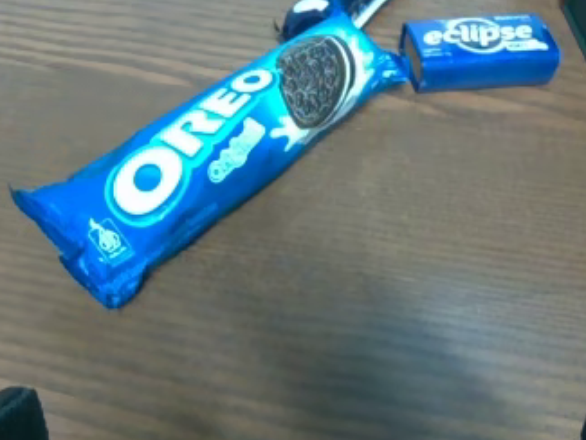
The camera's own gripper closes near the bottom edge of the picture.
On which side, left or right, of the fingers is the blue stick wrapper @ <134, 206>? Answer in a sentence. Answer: The answer is left.
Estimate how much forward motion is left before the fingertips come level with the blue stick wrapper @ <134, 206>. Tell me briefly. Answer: Looks like 4.9 inches.
